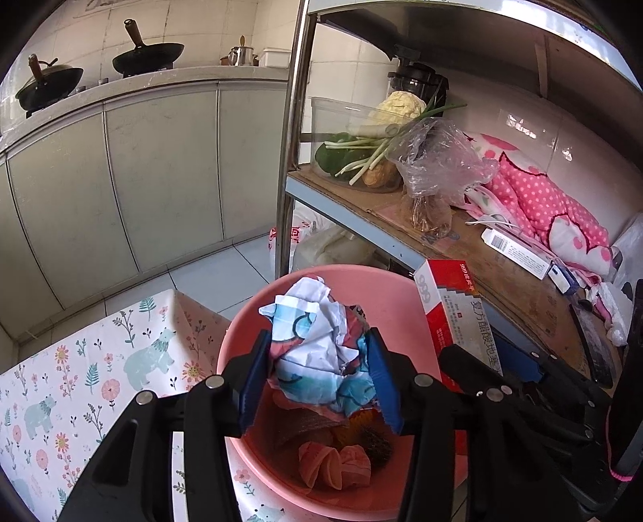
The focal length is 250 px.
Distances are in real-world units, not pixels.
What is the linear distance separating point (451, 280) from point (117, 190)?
899 millimetres

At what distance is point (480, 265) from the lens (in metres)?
0.283

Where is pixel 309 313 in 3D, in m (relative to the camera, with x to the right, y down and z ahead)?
(-0.004, 0.018, 0.109)

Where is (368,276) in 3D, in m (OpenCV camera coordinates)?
(0.049, 0.004, 0.249)

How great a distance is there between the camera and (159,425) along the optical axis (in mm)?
55

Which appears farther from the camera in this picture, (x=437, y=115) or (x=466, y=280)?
(x=437, y=115)

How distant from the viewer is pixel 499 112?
39.1 cm

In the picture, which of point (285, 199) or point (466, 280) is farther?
point (285, 199)

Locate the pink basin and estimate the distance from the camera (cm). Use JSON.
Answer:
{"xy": [386, 289], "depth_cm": 25.4}

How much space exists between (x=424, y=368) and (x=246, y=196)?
0.937 m

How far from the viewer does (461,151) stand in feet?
1.100

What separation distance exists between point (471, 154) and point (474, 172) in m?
0.056

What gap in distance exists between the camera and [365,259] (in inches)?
22.64

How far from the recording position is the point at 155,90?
1.544ft

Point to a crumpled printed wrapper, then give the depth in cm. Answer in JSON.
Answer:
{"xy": [317, 349], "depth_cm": 10.4}

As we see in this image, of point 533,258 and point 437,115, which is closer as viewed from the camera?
point 533,258

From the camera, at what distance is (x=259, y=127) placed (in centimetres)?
80.8

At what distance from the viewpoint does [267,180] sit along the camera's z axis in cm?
98.8

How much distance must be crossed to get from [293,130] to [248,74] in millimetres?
503
